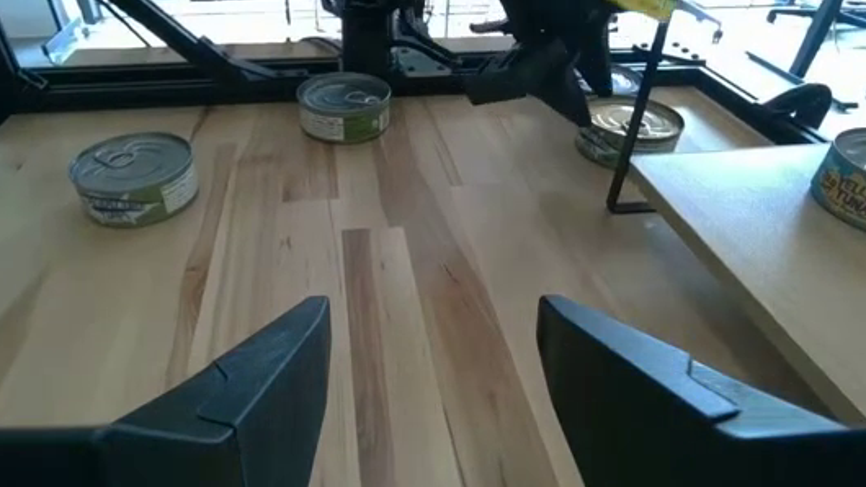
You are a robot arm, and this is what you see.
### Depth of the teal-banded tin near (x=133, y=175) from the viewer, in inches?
The teal-banded tin near (x=133, y=175) sits about 14.8 in away.

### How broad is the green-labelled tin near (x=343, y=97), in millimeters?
About 77 mm.

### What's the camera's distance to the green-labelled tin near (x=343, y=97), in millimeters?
Estimated at 483 mm.

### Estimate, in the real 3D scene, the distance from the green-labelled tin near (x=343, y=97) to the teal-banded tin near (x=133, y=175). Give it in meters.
About 0.194 m apart.

